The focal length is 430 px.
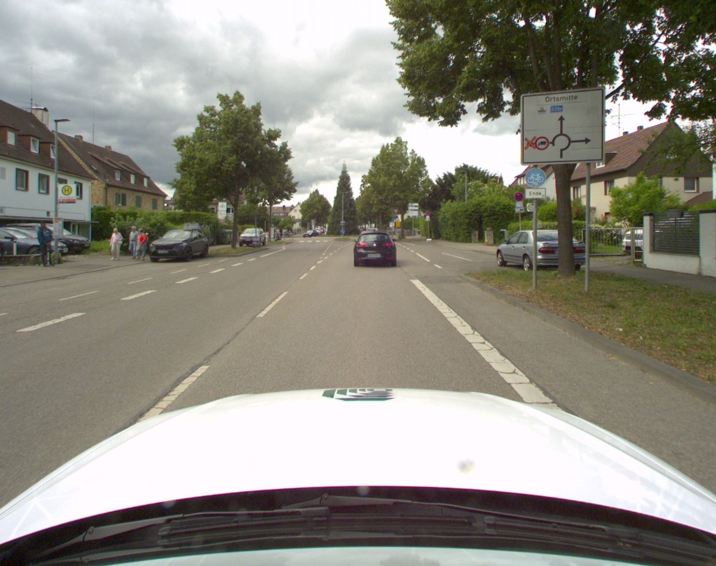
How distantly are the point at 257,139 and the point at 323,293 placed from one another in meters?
20.7

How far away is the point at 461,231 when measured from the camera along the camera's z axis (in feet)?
118

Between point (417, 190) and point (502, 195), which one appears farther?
point (417, 190)

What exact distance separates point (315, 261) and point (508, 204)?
21366 mm

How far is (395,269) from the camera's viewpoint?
52.4 feet

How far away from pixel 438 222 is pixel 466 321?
132 ft

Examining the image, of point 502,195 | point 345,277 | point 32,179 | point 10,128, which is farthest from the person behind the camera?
point 502,195

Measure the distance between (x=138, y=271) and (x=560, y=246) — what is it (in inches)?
591

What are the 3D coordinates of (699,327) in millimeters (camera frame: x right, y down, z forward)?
(4574, 561, 5930)

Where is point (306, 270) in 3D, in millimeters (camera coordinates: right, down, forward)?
(-1905, -497, 16036)

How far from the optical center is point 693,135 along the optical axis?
1183 centimetres

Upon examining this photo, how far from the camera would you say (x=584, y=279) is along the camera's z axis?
33.4 feet

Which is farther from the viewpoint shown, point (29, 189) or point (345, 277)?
point (29, 189)

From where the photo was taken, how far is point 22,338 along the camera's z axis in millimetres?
6314

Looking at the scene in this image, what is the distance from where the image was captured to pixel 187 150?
1023 inches

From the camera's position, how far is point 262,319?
7551 mm

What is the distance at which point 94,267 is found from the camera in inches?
709

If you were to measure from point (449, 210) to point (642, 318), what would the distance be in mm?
32190

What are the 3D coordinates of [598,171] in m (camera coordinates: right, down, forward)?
(22.98, -10.59, 40.30)

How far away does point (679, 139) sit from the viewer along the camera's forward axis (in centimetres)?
1217

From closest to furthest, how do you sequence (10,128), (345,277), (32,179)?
1. (345,277)
2. (10,128)
3. (32,179)

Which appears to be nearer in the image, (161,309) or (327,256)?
(161,309)

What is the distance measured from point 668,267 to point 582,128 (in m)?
6.99
